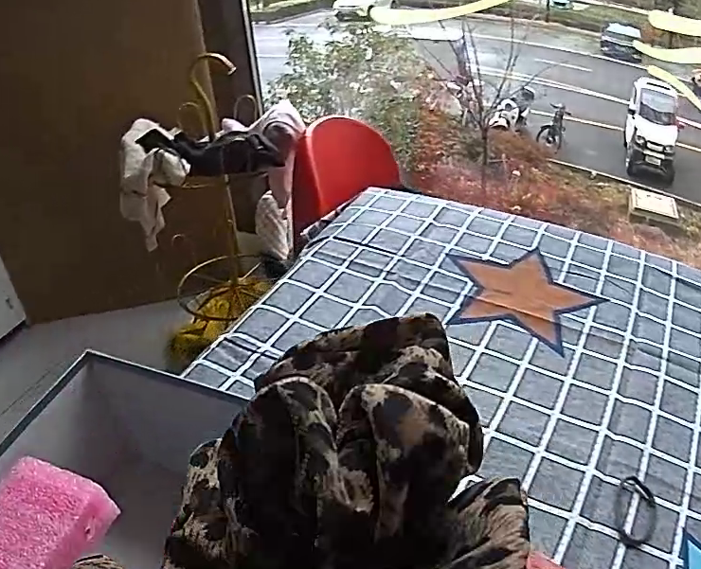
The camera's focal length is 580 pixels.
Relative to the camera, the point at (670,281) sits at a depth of 55.7 centimeters.
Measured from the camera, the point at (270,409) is 8.3 centimeters away.
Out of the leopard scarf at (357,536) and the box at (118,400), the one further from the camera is the box.
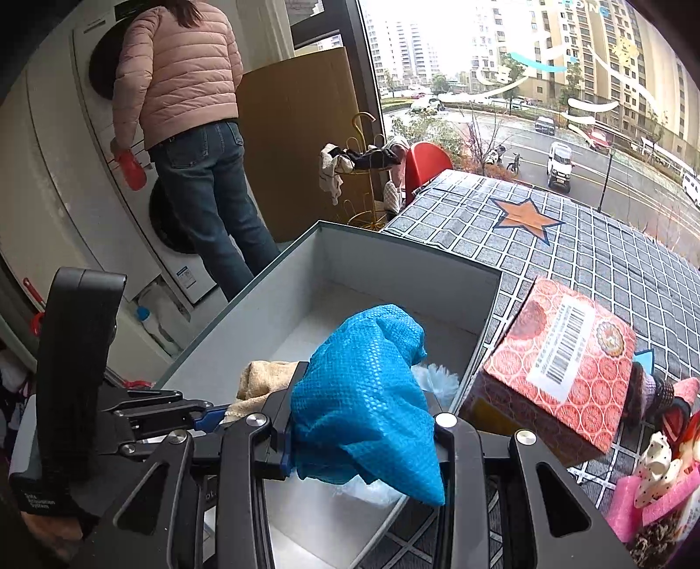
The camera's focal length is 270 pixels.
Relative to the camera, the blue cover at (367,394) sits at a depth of 7.4 centimeters.
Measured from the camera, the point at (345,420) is 7.1 centimeters away.
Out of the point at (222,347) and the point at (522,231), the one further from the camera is the point at (522,231).
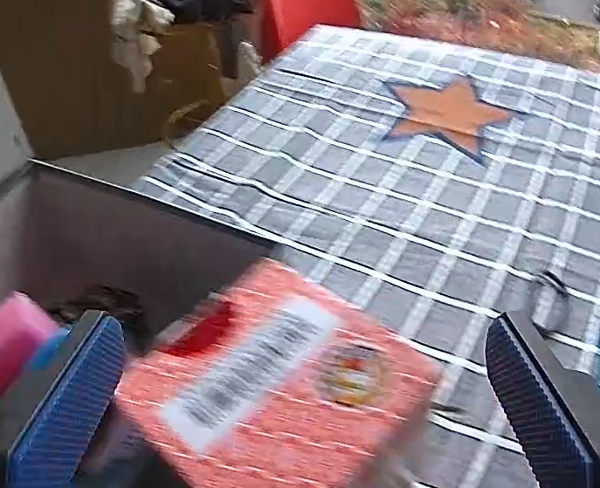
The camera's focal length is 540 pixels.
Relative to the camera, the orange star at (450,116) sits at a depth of 50.6 centimeters.
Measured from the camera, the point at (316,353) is 16.6 centimeters away.
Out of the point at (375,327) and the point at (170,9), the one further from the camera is the point at (170,9).
